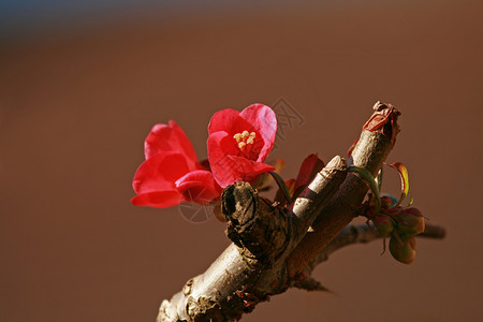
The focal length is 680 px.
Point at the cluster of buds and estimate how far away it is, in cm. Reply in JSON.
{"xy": [399, 229], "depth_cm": 24.6}
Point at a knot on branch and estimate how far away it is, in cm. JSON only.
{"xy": [254, 223], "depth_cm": 20.9}
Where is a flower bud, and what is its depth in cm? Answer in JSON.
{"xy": [403, 248], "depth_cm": 24.7}
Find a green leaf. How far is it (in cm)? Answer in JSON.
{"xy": [369, 183], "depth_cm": 23.4}
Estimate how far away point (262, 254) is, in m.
0.219
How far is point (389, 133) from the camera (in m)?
0.239
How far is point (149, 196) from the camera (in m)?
0.258
